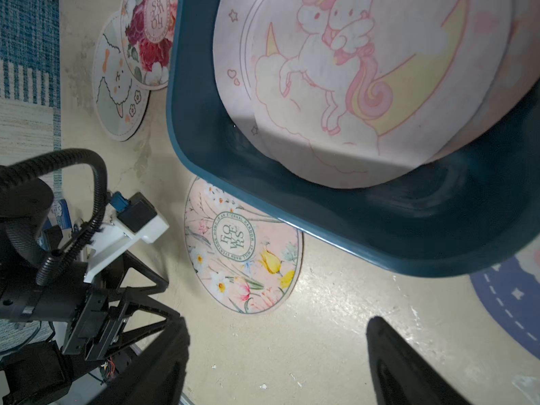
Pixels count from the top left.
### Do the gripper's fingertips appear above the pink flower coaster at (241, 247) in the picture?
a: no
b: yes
a

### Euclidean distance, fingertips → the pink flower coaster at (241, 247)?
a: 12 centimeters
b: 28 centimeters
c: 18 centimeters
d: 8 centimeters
c

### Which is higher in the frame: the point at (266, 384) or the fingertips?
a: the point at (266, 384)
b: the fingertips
b

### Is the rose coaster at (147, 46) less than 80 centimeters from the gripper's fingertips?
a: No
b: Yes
b

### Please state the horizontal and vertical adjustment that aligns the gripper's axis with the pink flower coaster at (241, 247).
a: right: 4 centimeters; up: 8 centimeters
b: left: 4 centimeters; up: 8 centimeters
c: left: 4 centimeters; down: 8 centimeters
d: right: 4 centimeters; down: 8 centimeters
c

